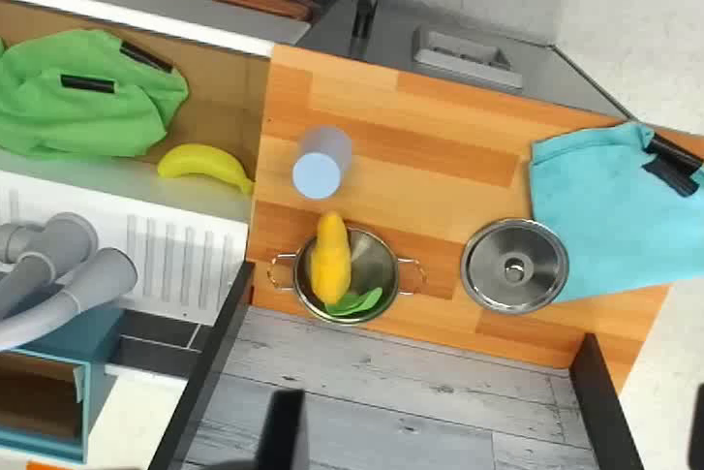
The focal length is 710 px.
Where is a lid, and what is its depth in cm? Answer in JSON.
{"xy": [513, 262], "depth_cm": 65.2}
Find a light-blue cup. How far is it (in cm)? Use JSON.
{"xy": [324, 155], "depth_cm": 55.4}
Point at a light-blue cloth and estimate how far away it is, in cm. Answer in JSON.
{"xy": [638, 233], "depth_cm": 62.5}
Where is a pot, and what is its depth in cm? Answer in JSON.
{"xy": [376, 262], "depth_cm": 65.7}
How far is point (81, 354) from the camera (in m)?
0.56
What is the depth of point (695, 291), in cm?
122.7
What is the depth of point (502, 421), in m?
0.61
